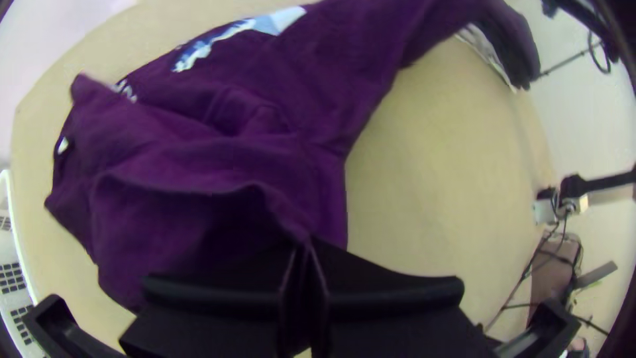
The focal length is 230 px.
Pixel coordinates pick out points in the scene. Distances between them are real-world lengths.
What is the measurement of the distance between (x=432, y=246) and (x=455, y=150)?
136 millimetres

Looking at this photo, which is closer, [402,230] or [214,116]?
[214,116]

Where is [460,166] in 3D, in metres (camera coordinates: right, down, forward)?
(0.221, -0.023, 0.263)

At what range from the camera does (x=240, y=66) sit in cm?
21.8

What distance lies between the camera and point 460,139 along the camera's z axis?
271 millimetres

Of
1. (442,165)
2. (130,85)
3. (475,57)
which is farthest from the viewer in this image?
(475,57)

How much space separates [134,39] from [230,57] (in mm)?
162

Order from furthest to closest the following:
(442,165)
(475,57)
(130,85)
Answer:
1. (475,57)
2. (442,165)
3. (130,85)

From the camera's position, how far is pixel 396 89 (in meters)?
0.258

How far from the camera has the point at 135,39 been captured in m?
0.203

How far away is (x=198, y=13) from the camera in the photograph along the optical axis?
22.4 cm

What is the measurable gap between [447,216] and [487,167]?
13.4 cm

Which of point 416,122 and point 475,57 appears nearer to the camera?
point 416,122

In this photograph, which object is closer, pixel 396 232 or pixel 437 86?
pixel 396 232

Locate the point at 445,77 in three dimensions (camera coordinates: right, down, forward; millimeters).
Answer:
(230, -169, 285)

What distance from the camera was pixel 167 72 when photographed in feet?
0.666

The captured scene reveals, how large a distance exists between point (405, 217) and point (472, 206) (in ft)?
0.425

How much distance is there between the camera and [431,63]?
283 mm

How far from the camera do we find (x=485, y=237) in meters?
0.261

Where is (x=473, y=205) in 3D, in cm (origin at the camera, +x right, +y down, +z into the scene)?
(24.7, 3.2, 26.1)

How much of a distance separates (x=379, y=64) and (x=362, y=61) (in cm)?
2.2

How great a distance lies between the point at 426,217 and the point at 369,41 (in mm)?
221

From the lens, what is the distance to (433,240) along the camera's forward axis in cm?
24.0
